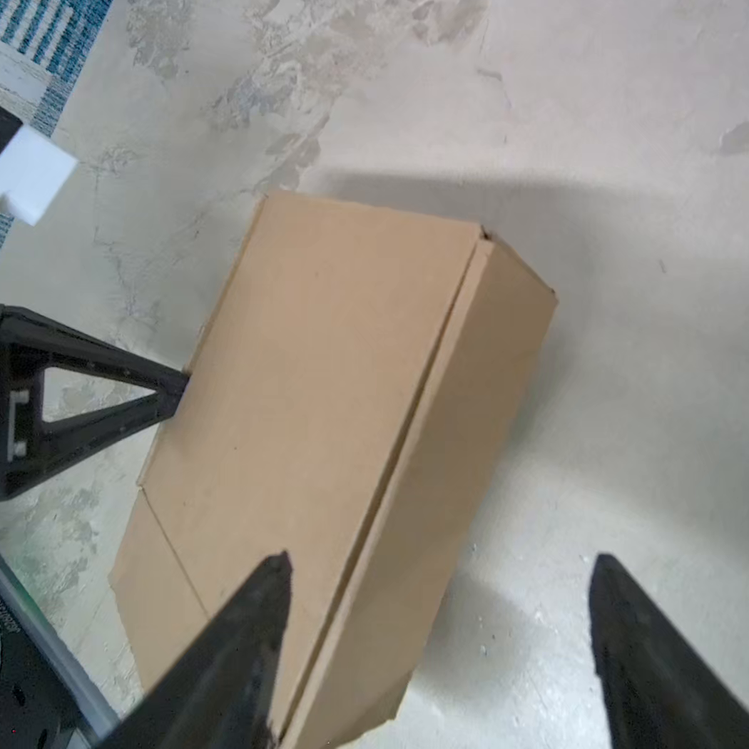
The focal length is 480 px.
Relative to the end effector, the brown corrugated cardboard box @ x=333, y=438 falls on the left.
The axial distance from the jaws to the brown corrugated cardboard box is 6.8cm.
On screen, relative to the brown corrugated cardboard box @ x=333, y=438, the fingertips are lower.
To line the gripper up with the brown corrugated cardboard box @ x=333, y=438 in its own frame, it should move 3.4cm to the left and 2.1cm down.
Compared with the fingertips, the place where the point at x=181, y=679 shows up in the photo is lower.
